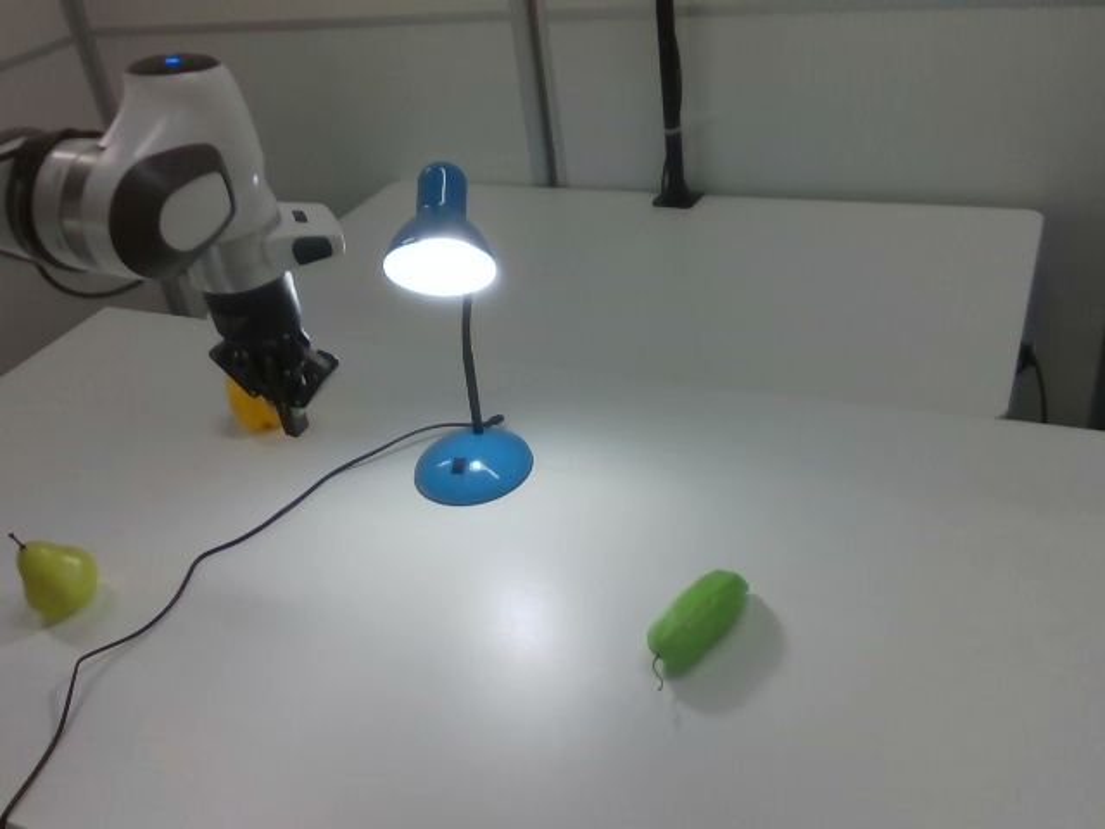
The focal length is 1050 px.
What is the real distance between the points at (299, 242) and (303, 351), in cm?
10.6
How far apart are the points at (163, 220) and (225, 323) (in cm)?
16.7
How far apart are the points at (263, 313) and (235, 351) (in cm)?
8.6
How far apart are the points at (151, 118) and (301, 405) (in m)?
0.299
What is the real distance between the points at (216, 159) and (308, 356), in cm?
20.6
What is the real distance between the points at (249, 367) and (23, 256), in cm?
21.6
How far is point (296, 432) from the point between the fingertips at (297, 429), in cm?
1.2
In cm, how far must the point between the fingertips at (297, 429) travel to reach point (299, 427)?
1.7
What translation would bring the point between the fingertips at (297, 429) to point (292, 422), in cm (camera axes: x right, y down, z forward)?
0.0, -0.7, -2.0
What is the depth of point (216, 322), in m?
0.899
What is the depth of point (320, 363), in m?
0.928
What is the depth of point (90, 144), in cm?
75.4
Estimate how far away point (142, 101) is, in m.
0.752
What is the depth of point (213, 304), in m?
0.884
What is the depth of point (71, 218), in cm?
73.1
